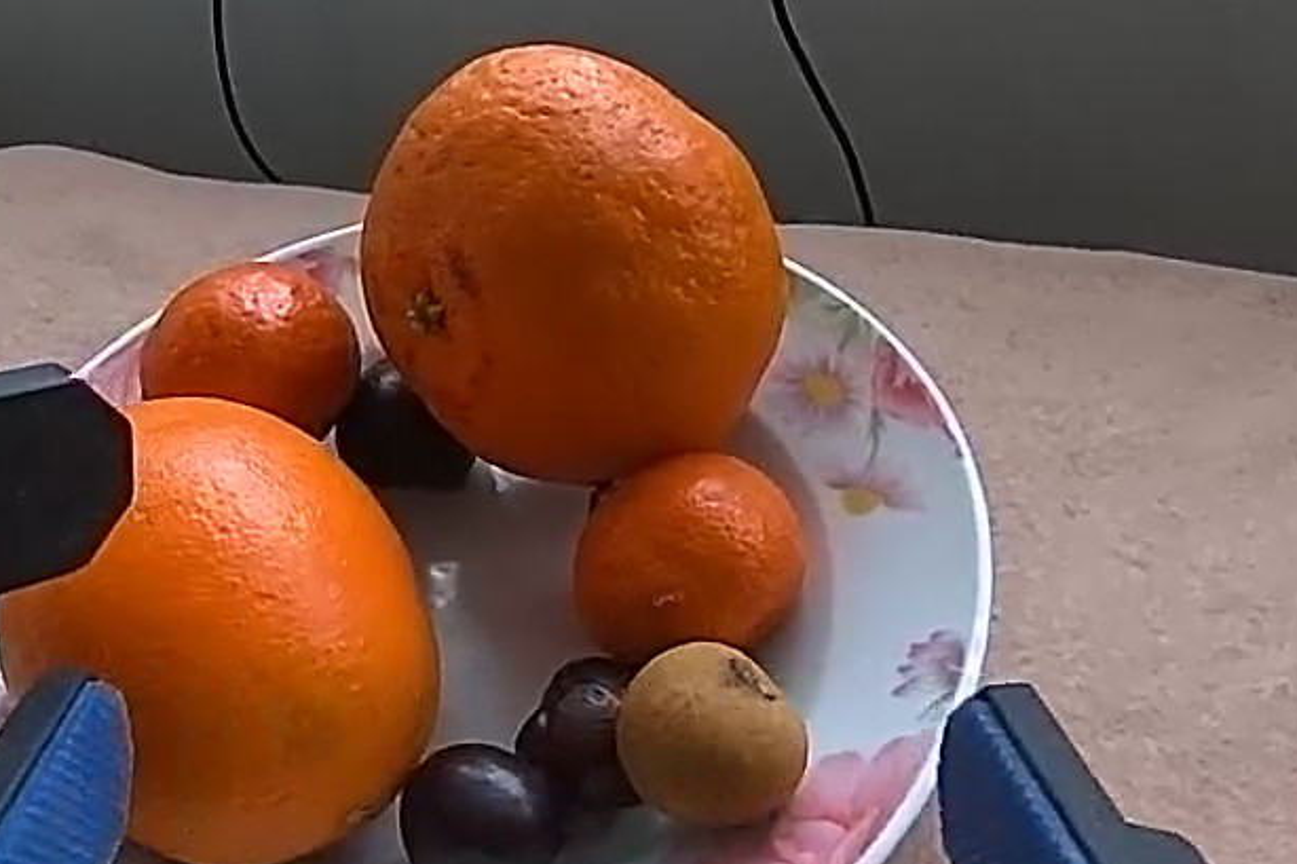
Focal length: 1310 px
Operator: Ignoring left and right, is the tan longan up or down from the big orange seen at (575, 269) in the picture?
Robot: down
Operator: Please say whether the tan longan is too wide for gripper fingers that open to 0.01 m. Reply YES or NO.
Robot: YES
